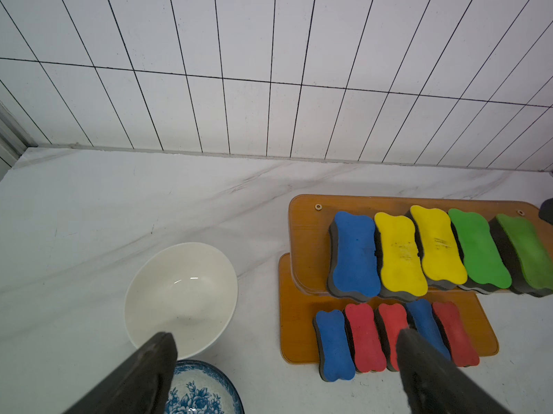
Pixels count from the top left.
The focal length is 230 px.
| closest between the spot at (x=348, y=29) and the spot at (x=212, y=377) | the spot at (x=212, y=377) |
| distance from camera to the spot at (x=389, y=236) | 19.8 cm |
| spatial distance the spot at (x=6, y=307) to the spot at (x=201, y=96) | 37.2 cm |
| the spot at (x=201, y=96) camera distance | 40.1 cm |
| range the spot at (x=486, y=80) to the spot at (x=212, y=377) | 57.5 cm |
